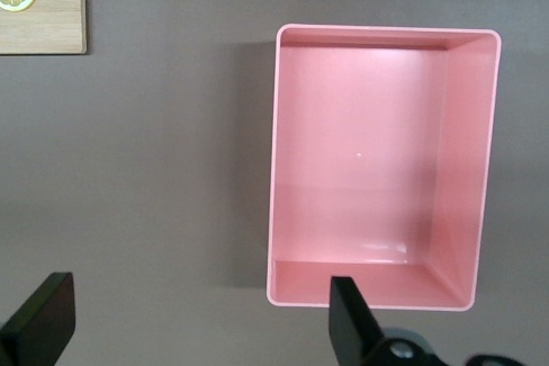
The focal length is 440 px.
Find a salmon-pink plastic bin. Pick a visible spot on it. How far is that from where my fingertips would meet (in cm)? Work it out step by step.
Where the fingertips would meet: at (205, 284), depth ≈ 16.4 cm
Salmon-pink plastic bin: at (385, 109), depth ≈ 57.4 cm
Forward = object depth − fingertip depth = 57.4 − 16.4 = 41.0 cm
Right of the fingertips ≈ 20.9 cm
Down from the fingertips ≈ -8.1 cm
Total distance = √(forward² + right² + down²) = √(41.0² + 20.9² + (-8.1)²) = 46.7 cm
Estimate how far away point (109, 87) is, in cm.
57.7
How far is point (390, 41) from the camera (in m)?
0.541
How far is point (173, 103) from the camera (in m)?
0.578
